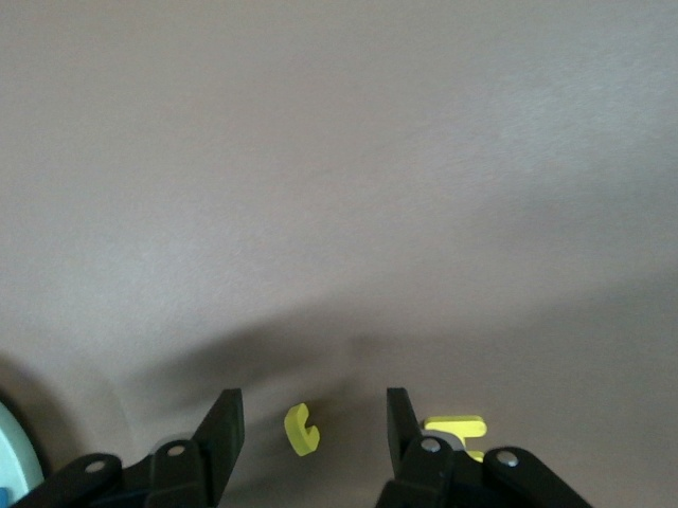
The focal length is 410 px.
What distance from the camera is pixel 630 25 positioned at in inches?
8.10

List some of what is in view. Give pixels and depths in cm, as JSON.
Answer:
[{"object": "small yellow letter", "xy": [300, 429], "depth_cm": 22.3}]

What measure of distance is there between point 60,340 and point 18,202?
0.093 m

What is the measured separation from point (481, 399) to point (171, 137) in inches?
9.22

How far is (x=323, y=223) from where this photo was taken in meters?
0.233

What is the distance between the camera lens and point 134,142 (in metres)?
0.247

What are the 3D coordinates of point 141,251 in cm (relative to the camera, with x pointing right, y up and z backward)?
(-12.2, 0.3, -25.0)

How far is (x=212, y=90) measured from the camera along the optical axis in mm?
238

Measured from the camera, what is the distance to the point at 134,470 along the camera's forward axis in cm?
11.1

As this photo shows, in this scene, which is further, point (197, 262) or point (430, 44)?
point (197, 262)

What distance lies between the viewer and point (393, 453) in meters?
0.136

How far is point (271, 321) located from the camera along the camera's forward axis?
0.240 meters

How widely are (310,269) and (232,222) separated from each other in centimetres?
5.4

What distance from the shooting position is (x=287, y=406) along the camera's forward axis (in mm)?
240

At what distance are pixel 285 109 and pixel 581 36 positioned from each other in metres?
0.160

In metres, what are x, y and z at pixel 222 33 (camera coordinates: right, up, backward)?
(-0.069, 0.129, -0.236)

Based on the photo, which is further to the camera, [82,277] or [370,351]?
[82,277]

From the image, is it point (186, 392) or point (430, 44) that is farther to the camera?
point (186, 392)
